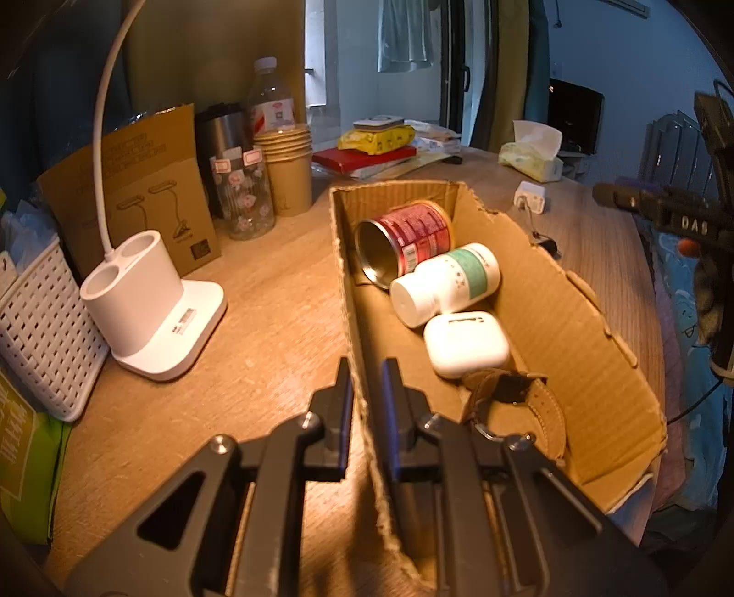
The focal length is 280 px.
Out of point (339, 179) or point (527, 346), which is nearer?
point (527, 346)

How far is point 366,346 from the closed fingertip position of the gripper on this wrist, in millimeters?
54

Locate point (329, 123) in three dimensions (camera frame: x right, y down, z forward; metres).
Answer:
(-0.303, -1.435, 2.002)

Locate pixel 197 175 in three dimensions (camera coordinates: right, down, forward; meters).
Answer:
(-0.166, -0.120, 0.224)

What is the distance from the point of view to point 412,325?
0.184 m

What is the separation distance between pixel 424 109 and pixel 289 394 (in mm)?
2398

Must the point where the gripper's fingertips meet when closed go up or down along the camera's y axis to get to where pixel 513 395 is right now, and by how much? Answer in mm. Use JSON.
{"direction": "down", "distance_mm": 23}

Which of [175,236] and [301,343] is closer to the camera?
[301,343]

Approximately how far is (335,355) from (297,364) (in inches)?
1.02

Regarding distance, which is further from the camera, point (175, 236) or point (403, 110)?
point (403, 110)

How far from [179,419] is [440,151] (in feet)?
2.073

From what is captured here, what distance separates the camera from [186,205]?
23.0 centimetres

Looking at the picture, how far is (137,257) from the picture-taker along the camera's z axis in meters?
0.159

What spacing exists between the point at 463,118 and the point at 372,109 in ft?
4.942

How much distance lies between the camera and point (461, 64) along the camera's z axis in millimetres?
812

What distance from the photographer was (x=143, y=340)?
16.8cm

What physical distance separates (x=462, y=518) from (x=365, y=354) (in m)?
0.139

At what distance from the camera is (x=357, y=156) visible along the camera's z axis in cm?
43.8

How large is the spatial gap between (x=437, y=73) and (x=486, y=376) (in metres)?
2.158

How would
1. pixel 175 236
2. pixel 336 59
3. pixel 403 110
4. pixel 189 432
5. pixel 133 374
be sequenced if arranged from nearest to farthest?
pixel 189 432 < pixel 133 374 < pixel 175 236 < pixel 336 59 < pixel 403 110

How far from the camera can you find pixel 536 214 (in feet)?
1.147

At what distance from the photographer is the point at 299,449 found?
67 mm

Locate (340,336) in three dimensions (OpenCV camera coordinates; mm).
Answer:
(-18, 28, 198)

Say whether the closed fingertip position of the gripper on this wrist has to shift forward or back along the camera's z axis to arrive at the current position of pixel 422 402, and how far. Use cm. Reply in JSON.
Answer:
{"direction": "back", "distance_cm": 4.3}

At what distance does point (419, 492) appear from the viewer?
4.49 inches

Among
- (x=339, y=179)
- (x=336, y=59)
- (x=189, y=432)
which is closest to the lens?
(x=189, y=432)

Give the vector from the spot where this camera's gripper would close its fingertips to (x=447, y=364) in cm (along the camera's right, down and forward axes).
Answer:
(4.7, 0.4, 2.3)
